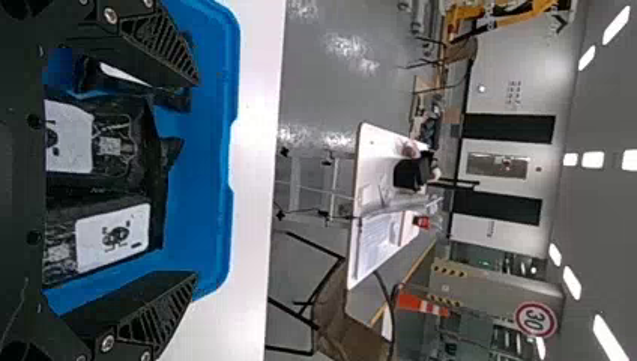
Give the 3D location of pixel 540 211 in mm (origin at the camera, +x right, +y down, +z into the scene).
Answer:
(5463, 793, 7966)

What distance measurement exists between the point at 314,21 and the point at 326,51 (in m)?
0.234

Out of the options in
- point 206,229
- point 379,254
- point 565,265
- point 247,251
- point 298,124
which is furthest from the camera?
point 565,265

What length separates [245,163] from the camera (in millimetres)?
520

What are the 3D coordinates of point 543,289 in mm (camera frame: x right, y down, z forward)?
(4724, 2326, 6788)

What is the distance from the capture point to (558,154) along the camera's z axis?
7.464m

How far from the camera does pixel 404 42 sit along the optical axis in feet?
12.685

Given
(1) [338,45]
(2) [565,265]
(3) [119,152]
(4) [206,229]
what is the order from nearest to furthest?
(3) [119,152], (4) [206,229], (1) [338,45], (2) [565,265]

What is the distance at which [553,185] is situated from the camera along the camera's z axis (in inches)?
302.49

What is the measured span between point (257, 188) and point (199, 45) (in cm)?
25.0

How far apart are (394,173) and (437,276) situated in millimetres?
7060

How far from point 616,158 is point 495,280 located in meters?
3.536

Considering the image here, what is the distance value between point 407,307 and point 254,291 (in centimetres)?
458.8

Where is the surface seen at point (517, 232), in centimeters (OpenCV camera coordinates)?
(512.0, 137.1, 832.4)

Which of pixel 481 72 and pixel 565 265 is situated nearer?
pixel 565 265

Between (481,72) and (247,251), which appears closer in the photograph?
(247,251)

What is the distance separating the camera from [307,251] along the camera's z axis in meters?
2.329

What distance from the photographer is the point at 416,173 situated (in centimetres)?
146.4

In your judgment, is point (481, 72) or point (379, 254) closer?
point (379, 254)

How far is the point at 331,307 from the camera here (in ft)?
5.737

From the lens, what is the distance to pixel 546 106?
283.36 inches

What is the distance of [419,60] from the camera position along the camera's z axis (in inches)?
180.08

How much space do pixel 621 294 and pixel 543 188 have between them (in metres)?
4.284
